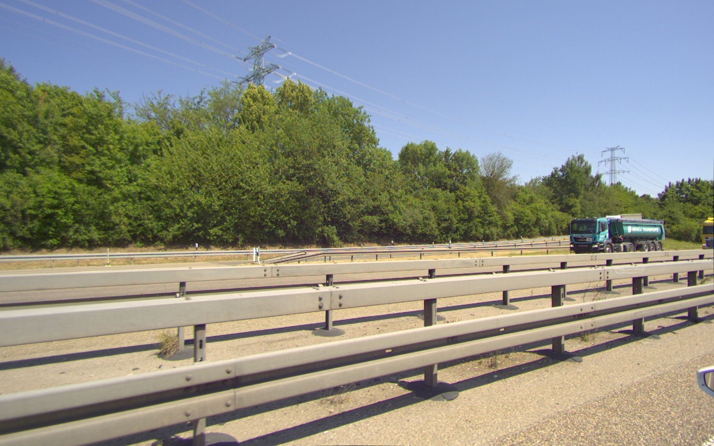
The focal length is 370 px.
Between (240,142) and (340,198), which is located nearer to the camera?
(240,142)

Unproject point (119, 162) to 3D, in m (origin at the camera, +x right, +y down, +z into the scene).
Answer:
(-18.82, -4.74, 28.68)

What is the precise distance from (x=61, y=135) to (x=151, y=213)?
29.3 ft

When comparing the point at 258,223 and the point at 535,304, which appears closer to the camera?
the point at 535,304

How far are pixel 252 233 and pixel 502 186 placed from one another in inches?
1751

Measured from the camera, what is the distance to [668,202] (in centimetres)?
7187

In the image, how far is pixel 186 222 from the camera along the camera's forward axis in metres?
30.3

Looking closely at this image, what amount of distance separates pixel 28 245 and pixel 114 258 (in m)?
5.18

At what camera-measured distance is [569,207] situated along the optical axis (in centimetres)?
7881

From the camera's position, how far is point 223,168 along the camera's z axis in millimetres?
32880

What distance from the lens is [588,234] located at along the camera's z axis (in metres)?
30.3

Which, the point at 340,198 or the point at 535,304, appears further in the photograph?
the point at 340,198

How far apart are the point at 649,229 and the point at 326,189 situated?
31.2 metres

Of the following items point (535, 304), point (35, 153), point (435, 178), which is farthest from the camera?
point (435, 178)

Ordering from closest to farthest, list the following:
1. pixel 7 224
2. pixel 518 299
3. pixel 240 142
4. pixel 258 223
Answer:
pixel 518 299 → pixel 7 224 → pixel 240 142 → pixel 258 223

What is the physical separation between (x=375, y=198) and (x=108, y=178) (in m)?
25.2

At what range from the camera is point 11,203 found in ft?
78.3

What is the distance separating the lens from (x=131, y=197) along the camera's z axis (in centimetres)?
2868

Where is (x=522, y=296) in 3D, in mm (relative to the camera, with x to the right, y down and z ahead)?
(3756, 1559, 8451)

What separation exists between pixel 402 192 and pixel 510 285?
42.4m

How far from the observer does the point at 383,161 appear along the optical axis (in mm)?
46654

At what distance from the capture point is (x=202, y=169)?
108 feet

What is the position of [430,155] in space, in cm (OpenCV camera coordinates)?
(1087, -1032, 5598)
